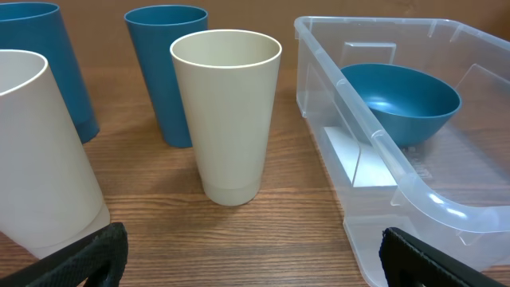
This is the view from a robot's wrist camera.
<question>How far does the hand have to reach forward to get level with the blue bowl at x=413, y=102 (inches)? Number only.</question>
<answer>12.9</answer>
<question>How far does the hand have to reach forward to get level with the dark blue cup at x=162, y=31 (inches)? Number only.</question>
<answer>8.2</answer>
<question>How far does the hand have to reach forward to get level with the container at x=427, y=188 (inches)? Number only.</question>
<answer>1.9</answer>
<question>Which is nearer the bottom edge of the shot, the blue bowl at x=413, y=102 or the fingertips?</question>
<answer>the fingertips</answer>
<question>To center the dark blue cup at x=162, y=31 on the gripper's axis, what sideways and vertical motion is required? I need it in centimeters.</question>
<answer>9.4 left, then 6.0 up</answer>
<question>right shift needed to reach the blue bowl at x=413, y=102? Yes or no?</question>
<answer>yes</answer>
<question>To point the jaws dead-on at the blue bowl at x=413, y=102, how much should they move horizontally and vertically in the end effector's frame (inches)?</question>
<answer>9.8 right, then 1.9 down</answer>
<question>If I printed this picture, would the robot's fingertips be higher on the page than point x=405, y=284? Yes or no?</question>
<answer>yes</answer>
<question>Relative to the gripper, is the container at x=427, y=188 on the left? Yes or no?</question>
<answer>no</answer>
